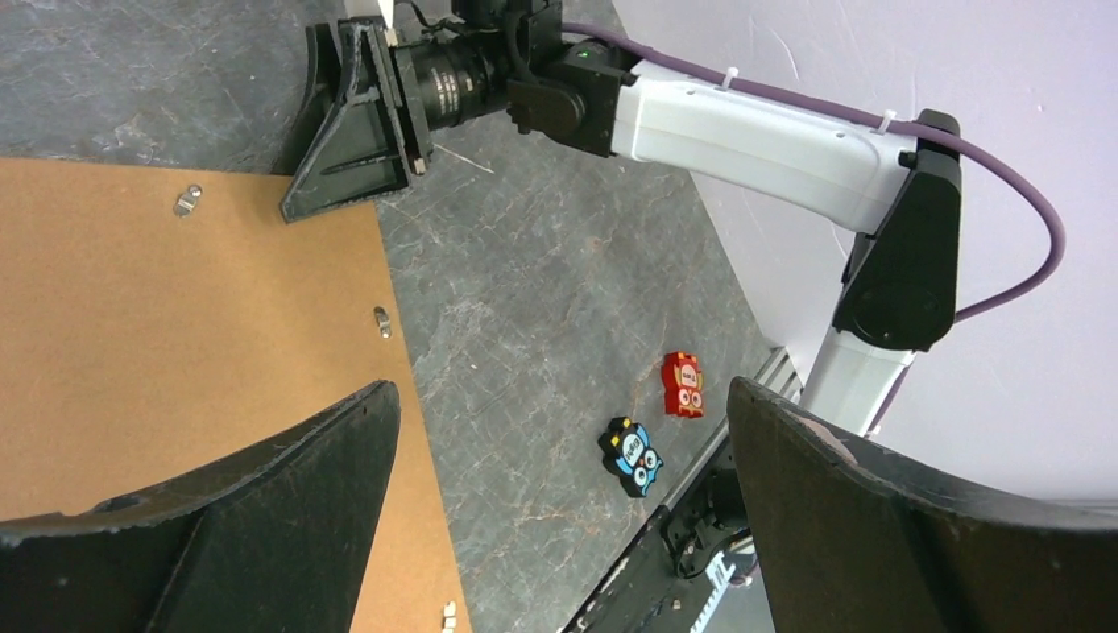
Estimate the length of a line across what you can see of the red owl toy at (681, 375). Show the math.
Actual size ≈ 7.3 cm
Endpoints: (681, 351), (683, 417)
Apparent size = √((683 − 681)² + (417 − 351)²) = 66 px
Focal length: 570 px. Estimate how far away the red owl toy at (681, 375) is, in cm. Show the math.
Depth = focal length × actual size ÷ apparent size = 570 × 7.3 ÷ 66 = 63.0 cm
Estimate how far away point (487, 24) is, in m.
0.376
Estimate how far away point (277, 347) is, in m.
0.365
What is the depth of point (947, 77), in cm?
61.2
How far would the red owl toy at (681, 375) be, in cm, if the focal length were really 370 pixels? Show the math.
Depth = focal length × actual size ÷ apparent size = 370 × 7.3 ÷ 66 = 40.9 cm
